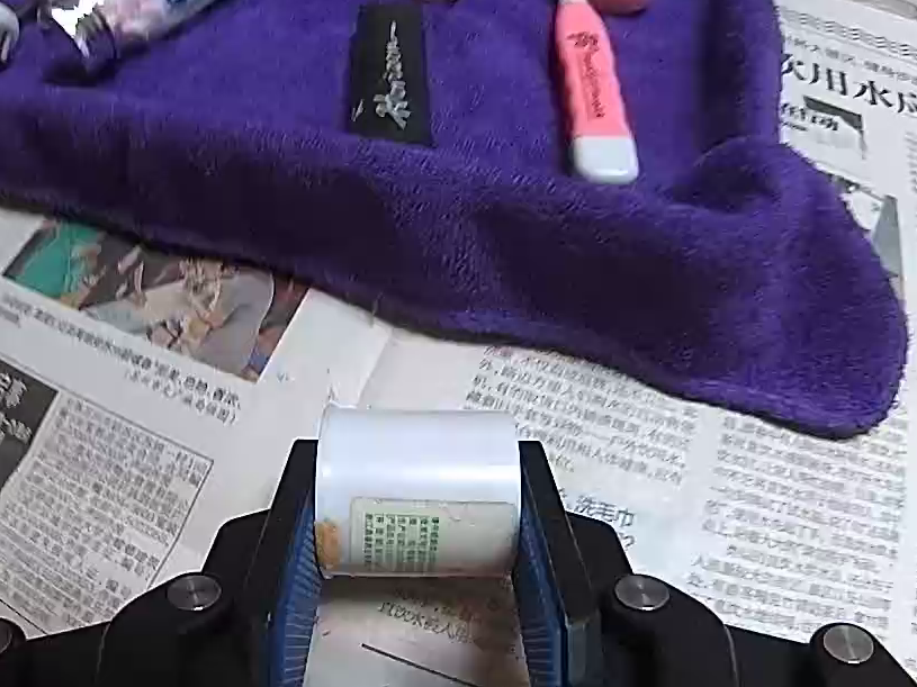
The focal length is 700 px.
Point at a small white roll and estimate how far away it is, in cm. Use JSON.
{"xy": [412, 490], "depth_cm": 9.9}
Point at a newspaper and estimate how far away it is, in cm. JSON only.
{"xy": [24, 419], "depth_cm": 14.6}
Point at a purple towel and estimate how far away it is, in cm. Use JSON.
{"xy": [725, 277], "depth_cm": 12.4}
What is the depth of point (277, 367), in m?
0.15
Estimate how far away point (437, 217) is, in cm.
13.6
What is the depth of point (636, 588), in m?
0.08
